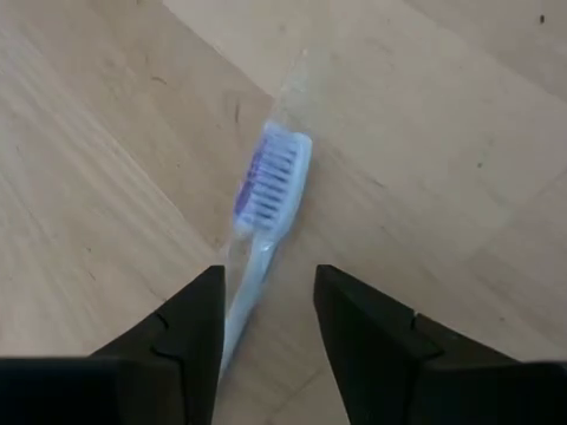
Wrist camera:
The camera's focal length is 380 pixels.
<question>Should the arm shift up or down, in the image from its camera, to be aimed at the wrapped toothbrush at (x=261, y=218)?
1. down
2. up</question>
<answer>2.</answer>
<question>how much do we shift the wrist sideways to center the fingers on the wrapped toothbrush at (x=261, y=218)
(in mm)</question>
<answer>Left: 3 mm</answer>
